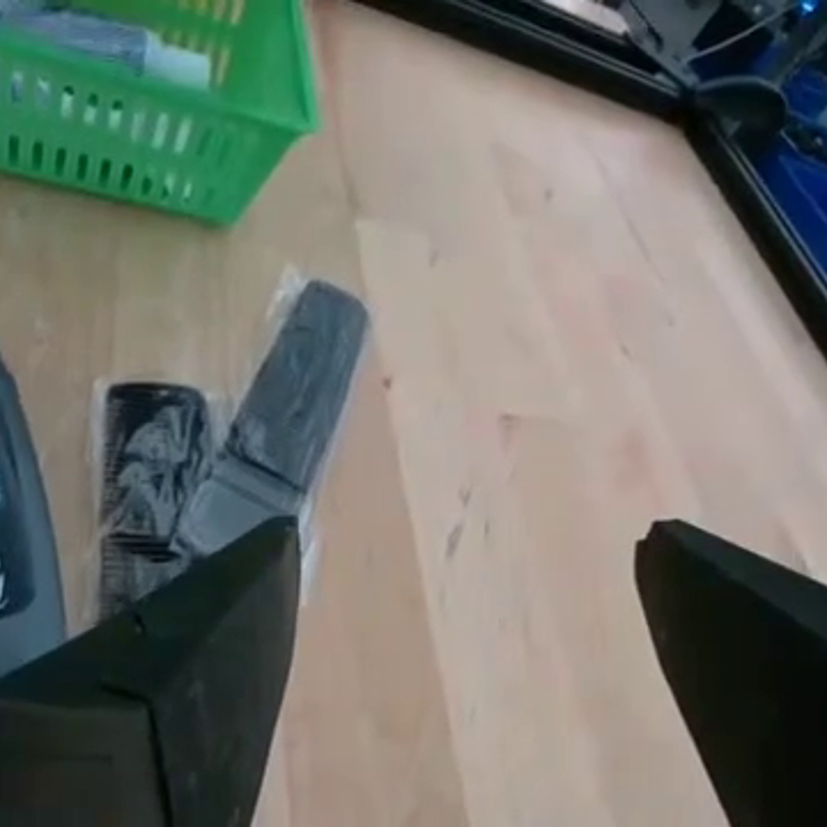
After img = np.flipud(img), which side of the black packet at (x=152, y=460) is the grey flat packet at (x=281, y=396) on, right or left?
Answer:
Right.
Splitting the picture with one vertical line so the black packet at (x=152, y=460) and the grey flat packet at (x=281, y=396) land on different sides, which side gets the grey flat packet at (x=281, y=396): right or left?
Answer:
Right.
